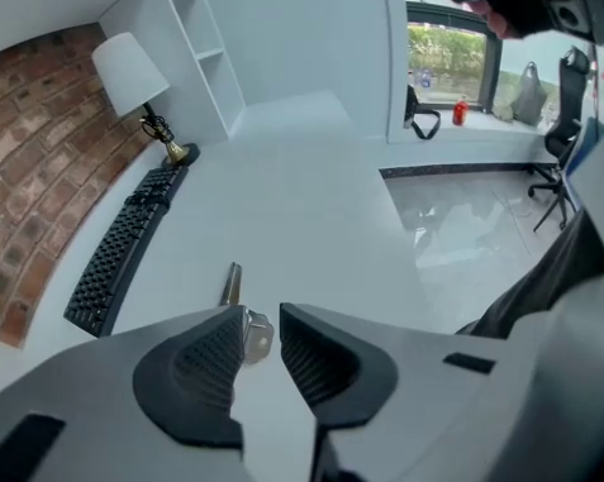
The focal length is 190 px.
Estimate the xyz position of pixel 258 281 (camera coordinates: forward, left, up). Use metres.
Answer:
(0.247, 0.055, -0.054)

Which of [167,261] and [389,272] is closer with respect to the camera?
[389,272]

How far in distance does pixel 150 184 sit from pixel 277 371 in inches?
19.27

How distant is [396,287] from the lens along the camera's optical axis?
22.5 cm

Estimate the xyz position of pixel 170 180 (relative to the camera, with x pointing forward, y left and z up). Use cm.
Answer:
(37.6, 31.6, 14.4)

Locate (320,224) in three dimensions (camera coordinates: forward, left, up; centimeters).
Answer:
(28.8, -2.9, 2.4)

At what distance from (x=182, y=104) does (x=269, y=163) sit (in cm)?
33.4

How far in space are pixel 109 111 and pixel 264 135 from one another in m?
0.48

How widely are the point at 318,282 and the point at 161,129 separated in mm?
542

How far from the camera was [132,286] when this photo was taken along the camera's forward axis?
248 mm

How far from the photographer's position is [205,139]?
493 millimetres

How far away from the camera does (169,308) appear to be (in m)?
0.23

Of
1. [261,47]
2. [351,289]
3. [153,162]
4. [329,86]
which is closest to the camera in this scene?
[351,289]

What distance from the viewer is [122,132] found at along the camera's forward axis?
0.36 meters

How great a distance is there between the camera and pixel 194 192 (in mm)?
370

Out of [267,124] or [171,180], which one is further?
[267,124]

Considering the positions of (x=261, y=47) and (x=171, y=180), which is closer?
(x=171, y=180)

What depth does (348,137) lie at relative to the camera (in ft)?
1.37

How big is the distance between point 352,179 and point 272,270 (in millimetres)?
215

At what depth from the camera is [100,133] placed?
11.37 inches

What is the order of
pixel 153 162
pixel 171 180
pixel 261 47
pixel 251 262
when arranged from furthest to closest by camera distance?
1. pixel 261 47
2. pixel 153 162
3. pixel 171 180
4. pixel 251 262

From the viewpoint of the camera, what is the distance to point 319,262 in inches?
10.02

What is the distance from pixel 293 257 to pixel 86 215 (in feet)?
1.70
